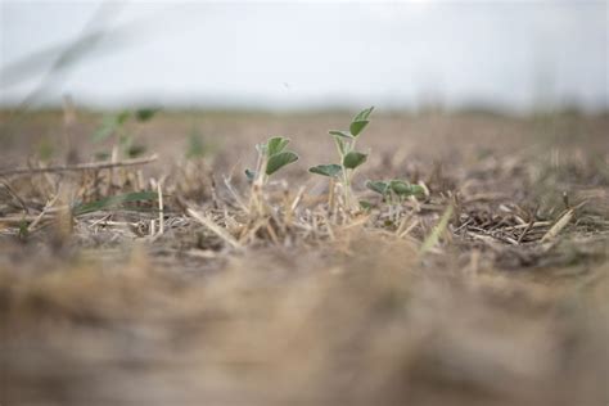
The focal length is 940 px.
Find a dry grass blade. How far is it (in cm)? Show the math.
Pixel: (213, 228)
Edge pixels: (188, 208), (240, 247)
Apparent span = sqrt((240 - 188)**2 + (247 - 208)**2) = 65 px
True span ~ 6.4 cm
Distance = focal length * true span / apparent span = 940 * 6.4 / 65 = 92.6 cm
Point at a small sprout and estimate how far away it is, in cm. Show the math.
Pixel: (346, 157)
Edge pixels: (346, 207), (361, 111)
Apparent span = sqrt((361 - 346)**2 + (207 - 111)**2) = 97 px
True span ~ 10.4 cm
Distance = focal length * true span / apparent span = 940 * 10.4 / 97 = 100.8 cm
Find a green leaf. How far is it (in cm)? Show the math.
Pixel: (114, 202)
Edge pixels: (72, 211), (156, 193)
Apparent span = sqrt((156 - 72)**2 + (211 - 193)**2) = 86 px
True span ~ 8.7 cm
Distance = focal length * true span / apparent span = 940 * 8.7 / 86 = 95.1 cm
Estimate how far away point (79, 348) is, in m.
0.677
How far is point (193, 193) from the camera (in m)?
1.304
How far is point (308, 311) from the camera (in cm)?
69.6
